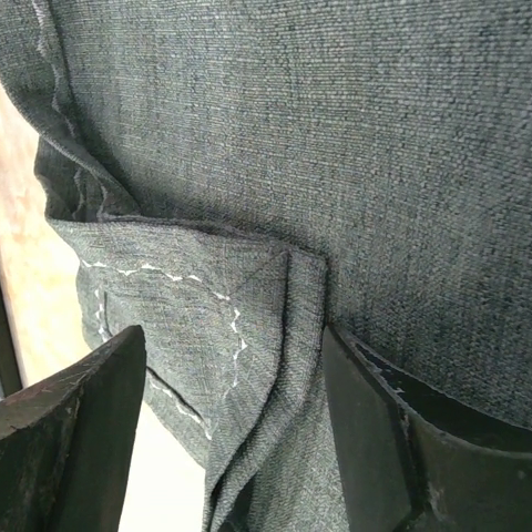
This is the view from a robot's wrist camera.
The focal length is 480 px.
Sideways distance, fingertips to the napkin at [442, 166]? 4.8 cm to the right
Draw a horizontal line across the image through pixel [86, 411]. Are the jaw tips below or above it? above
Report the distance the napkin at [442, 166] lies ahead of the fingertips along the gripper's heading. 0.6 cm
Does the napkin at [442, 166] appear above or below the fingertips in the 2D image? above
